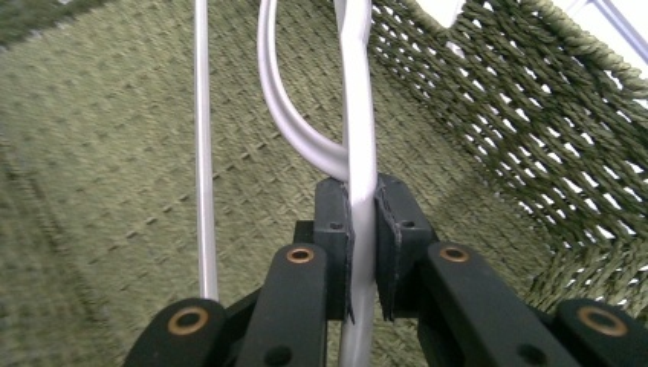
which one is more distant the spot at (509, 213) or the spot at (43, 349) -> the spot at (509, 213)
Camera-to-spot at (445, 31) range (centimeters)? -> 18.8 centimetres
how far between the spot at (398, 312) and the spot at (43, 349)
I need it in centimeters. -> 15.6 centimetres
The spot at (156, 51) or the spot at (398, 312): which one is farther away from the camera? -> the spot at (156, 51)
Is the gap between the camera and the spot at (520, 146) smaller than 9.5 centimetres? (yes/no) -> no
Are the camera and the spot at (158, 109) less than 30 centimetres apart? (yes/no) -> yes
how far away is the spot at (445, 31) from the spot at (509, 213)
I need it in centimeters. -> 12.8 centimetres
